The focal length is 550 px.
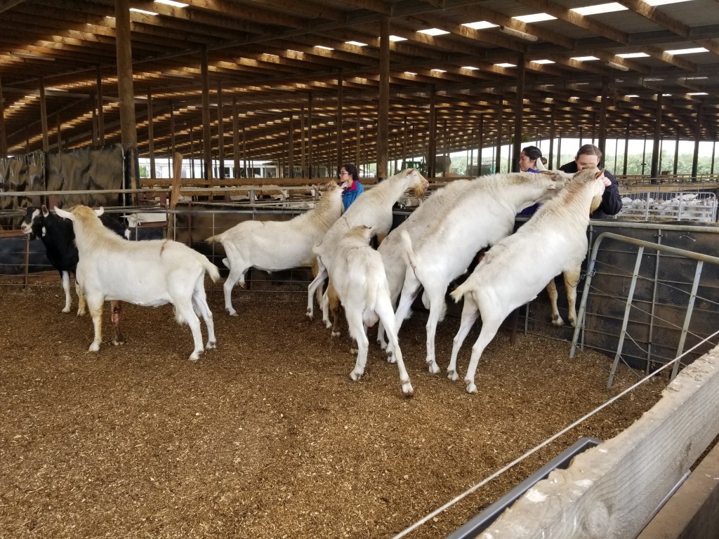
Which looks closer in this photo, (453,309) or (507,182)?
(507,182)

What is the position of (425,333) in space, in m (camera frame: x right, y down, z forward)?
(0.79, 0.77, 6.62)

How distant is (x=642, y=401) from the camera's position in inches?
175

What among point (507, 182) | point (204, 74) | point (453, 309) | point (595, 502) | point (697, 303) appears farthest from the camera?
point (204, 74)

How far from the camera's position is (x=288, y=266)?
297 inches

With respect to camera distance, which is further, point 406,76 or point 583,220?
point 406,76

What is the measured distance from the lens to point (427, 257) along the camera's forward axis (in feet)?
17.5

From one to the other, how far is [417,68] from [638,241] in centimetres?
1594

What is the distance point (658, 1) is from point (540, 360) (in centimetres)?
1018

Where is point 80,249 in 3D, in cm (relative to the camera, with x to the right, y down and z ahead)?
(-308, -22, 604)

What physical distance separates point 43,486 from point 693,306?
200 inches

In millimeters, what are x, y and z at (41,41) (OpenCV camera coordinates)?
(-9307, -6680, 16016)

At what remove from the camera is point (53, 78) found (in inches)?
891

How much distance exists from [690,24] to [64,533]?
53.2 ft

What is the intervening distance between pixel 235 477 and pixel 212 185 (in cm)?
1305

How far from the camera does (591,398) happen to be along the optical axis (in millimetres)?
4645

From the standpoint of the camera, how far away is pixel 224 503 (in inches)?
124

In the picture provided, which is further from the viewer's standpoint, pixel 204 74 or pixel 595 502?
pixel 204 74

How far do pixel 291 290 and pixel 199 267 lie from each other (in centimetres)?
304

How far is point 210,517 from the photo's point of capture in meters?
3.03

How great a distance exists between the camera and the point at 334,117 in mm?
34312

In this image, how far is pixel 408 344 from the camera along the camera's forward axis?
6.17 meters

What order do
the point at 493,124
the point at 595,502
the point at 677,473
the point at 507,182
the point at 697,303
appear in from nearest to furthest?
1. the point at 595,502
2. the point at 677,473
3. the point at 697,303
4. the point at 507,182
5. the point at 493,124
